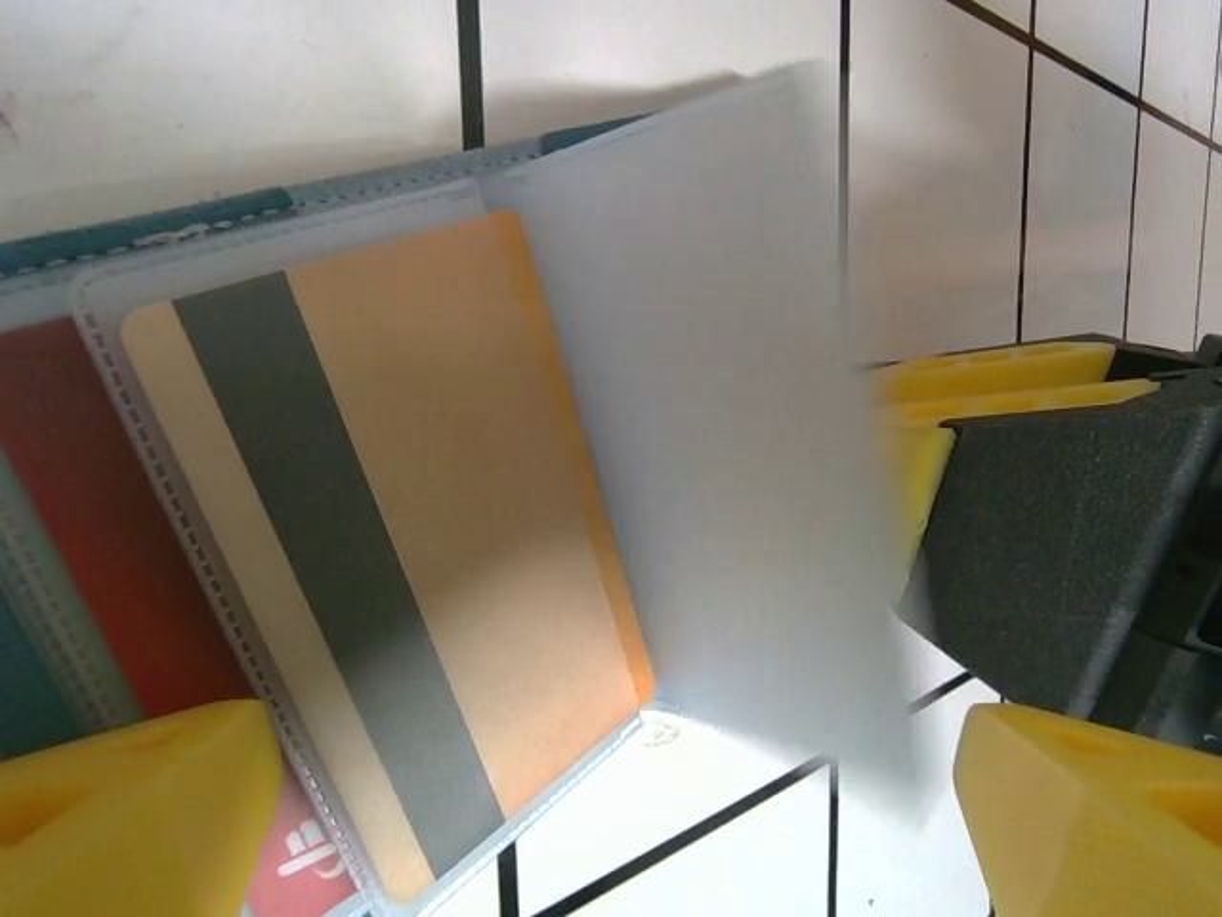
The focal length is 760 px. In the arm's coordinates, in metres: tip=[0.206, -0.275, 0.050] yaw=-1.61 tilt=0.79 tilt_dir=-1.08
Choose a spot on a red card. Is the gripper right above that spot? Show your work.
Red card: at (77, 497)
Where the gripper would land: (493, 673)
Error right in the image ≈ -0.050 m
Error up in the image ≈ 0.031 m
Image right, in the arm's axes = (cos(yaw), sin(yaw)) = (cos(-1.61), sin(-1.61)) = (-0.039, -0.999)
Image up, in the arm's axes = (-sin(yaw), cos(yaw)) = (0.999, -0.039)
Move = error right * image right + error up * image up = -0.050 * (-0.039, -0.999) + 0.031 * (0.999, -0.039) = (0.033, 0.049) m
Target = tip + move = (0.206, -0.275) + (0.033, 0.049) = (0.239, -0.226) m
Distance to move = sqrt(0.033^2 + 0.049^2) = 0.059 m
Lined up (within 0.02 m)? 0.059 >= 0.02, so no
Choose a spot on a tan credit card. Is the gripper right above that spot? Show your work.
Tan credit card: at (384, 574)
Where the gripper would land: (493, 673)
Error right in the image ≈ -0.017 m
Error up in the image ≈ 0.018 m
Image right, in the arm's axes = (cos(yaw), sin(yaw)) = (cos(-1.61), sin(-1.61)) = (-0.039, -0.999)
Image up, in the arm's axes = (-sin(yaw), cos(yaw)) = (0.999, -0.039)
Move = error right * image right + error up * image up = -0.017 * (-0.039, -0.999) + 0.018 * (0.999, -0.039) = (0.019, 0.016) m
Target = tip + move = (0.206, -0.275) + (0.019, 0.016) = (0.225, -0.259) m
Distance to move = sqrt(0.019^2 + 0.016^2) = 0.025 m
Lined up (within 0.02 m)? 0.025 >= 0.02, so no
